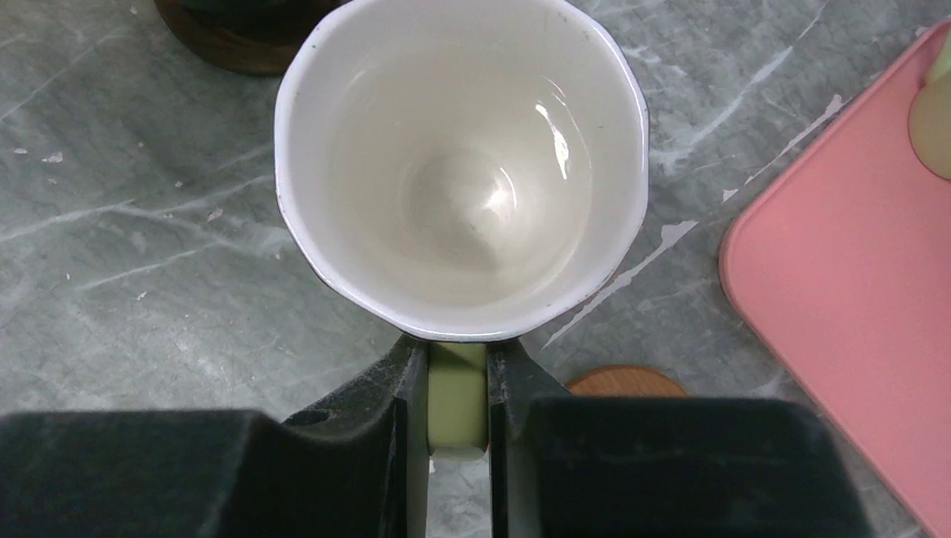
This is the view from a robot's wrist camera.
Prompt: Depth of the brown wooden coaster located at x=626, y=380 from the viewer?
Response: 9.0in

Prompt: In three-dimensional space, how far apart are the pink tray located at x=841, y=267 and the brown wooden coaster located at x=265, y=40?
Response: 11.9in

